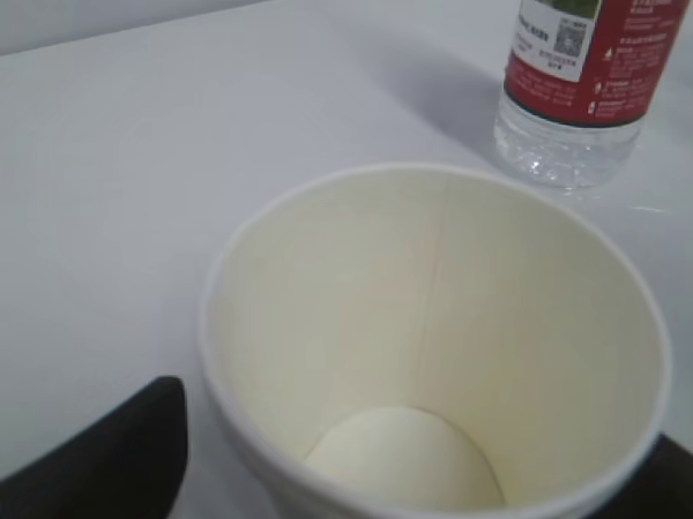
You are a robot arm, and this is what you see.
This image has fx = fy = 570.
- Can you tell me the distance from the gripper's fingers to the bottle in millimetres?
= 169
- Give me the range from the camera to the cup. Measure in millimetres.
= 159
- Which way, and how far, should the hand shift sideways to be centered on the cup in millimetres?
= right by 6
